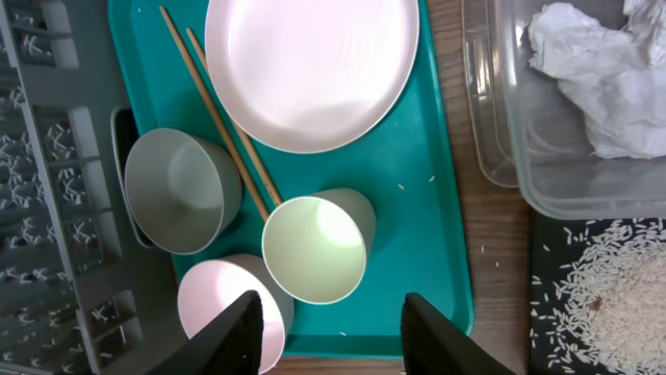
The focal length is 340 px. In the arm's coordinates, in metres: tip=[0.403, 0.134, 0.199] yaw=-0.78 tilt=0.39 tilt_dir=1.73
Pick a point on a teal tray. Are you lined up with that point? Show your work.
Teal tray: at (401, 154)
Where the gripper would land: (408, 182)
Gap right in the picture ≈ -0.007 m
Gap up in the picture ≈ 0.023 m
Picture right, in the arm's axes = (cos(yaw), sin(yaw)) = (cos(-0.78), sin(-0.78)) = (0.711, -0.703)
Picture up, in the arm's axes = (-sin(yaw), cos(yaw)) = (0.703, 0.711)
Move = gap right * picture right + gap up * picture up = -0.007 * (0.711, -0.703) + 0.023 * (0.703, 0.711) = (0.011, 0.021) m
Goal = tip + move = (0.403, 0.134) + (0.011, 0.021) = (0.414, 0.155) m
Distance to move = sqrt(0.011^2 + 0.021^2) = 0.024 m
Lined up (within 0.02 m)? 0.024 >= 0.02, so no
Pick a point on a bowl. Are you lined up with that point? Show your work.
Bowl: at (183, 192)
Where the gripper would land: (408, 182)
Gap right in the picture ≈ -0.238 m
Gap up in the picture ≈ -0.028 m
Picture right, in the arm's axes = (cos(yaw), sin(yaw)) = (cos(-0.78), sin(-0.78)) = (0.711, -0.703)
Picture up, in the arm's axes = (-sin(yaw), cos(yaw)) = (0.703, 0.711)
Move = gap right * picture right + gap up * picture up = -0.238 * (0.711, -0.703) + (-0.028) * (0.703, 0.711) = (-0.189, 0.147) m
Goal = tip + move = (0.403, 0.134) + (-0.189, 0.147) = (0.214, 0.281) m
Distance to move = sqrt((-0.189)^2 + 0.147^2) = 0.239 m
Lined up (within 0.02 m)? 0.239 >= 0.02, so no
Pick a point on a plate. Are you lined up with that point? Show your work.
Plate: at (310, 58)
Where the gripper would land: (408, 182)
Gap right in the picture ≈ -0.087 m
Gap up in the picture ≈ 0.102 m
Picture right, in the arm's axes = (cos(yaw), sin(yaw)) = (cos(-0.78), sin(-0.78)) = (0.711, -0.703)
Picture up, in the arm's axes = (-sin(yaw), cos(yaw)) = (0.703, 0.711)
Move = gap right * picture right + gap up * picture up = -0.087 * (0.711, -0.703) + 0.102 * (0.703, 0.711) = (0.010, 0.134) m
Goal = tip + move = (0.403, 0.134) + (0.010, 0.134) = (0.413, 0.268) m
Distance to move = sqrt(0.010^2 + 0.134^2) = 0.134 m
Lined up (within 0.02 m)? 0.134 >= 0.02, so no
